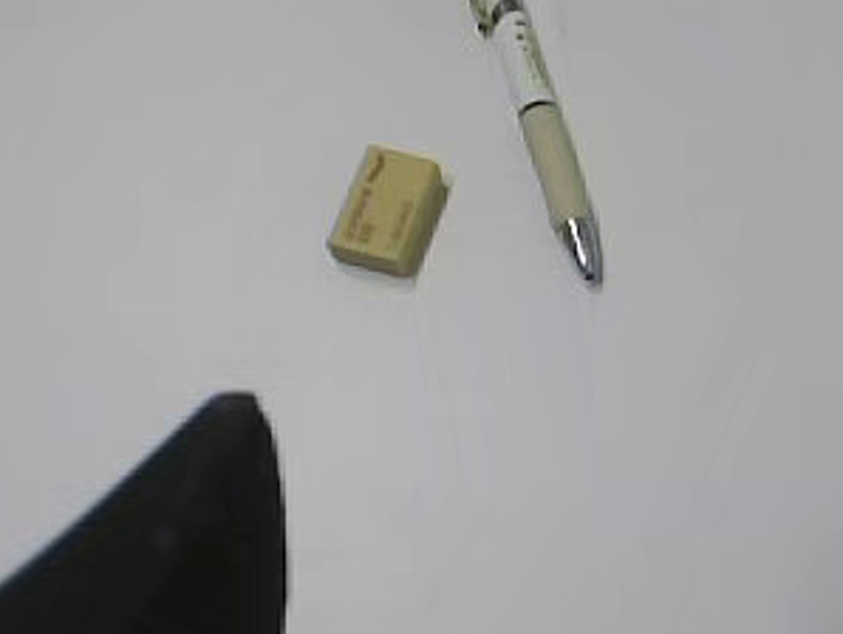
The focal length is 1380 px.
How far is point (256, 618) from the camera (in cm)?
11.1
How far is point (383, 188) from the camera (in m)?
0.374
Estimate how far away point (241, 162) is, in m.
0.393
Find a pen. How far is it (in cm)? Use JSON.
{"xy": [524, 86], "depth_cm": 39.3}
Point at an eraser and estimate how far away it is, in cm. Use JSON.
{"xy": [388, 208], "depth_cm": 37.1}
